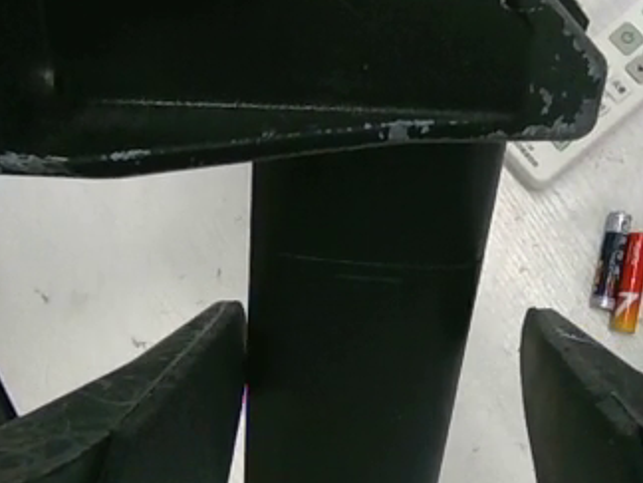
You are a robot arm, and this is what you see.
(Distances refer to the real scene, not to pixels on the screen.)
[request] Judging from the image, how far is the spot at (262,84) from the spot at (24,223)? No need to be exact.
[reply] roughly 12 inches
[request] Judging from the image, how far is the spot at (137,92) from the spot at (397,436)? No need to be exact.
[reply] roughly 3 inches
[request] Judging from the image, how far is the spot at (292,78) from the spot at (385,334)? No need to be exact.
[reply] roughly 2 inches
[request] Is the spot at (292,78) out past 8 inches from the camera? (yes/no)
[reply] no
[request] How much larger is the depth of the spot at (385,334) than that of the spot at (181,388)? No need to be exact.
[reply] roughly 1 inch
